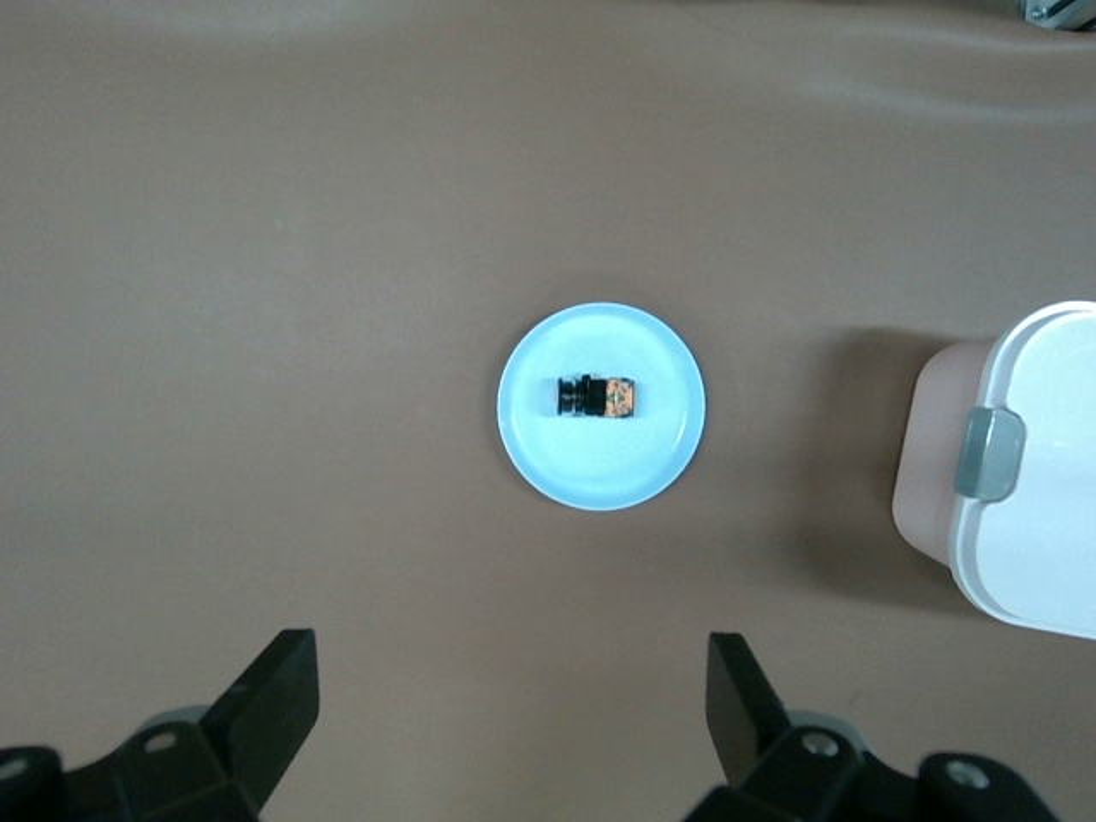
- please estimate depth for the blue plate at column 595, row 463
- 0.612 meters
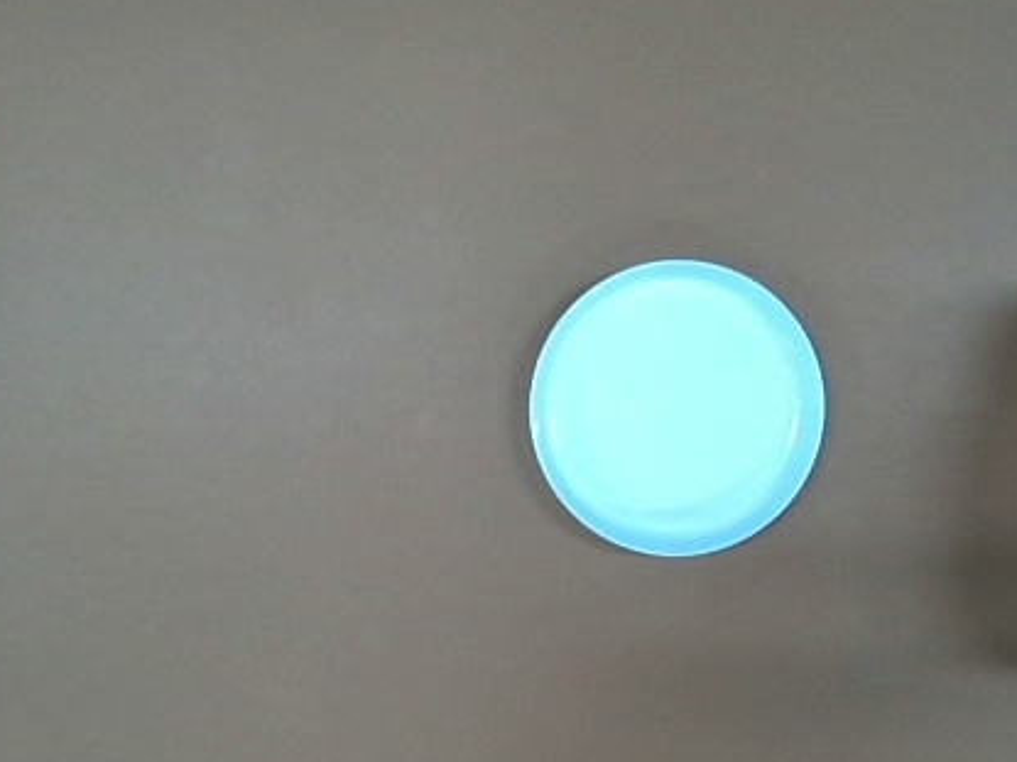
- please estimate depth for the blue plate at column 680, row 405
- 0.611 meters
